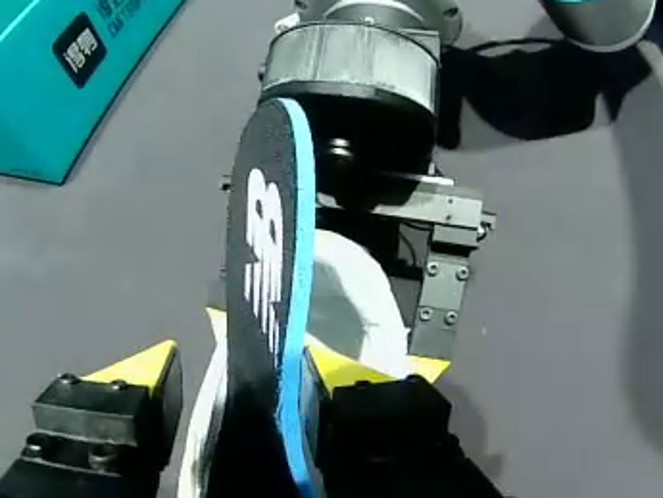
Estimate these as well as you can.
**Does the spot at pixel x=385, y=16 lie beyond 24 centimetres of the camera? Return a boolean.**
False

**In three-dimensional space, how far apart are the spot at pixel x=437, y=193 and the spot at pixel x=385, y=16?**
8.8 centimetres

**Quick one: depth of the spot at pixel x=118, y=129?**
32.9 centimetres

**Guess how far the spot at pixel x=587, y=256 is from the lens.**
24.6 centimetres

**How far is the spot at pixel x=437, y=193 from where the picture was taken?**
17.4 centimetres

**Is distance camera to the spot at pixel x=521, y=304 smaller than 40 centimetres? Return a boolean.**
True

